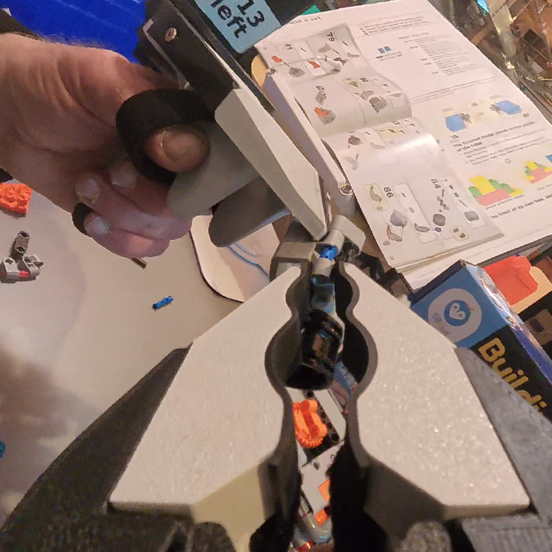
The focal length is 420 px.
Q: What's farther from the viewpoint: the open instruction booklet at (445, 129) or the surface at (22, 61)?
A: the open instruction booklet at (445, 129)
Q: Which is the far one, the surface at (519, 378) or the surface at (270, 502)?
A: the surface at (519, 378)
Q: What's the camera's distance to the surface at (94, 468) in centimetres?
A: 7 centimeters
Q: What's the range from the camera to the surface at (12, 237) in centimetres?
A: 35 centimeters
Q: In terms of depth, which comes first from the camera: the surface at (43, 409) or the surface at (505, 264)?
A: the surface at (43, 409)
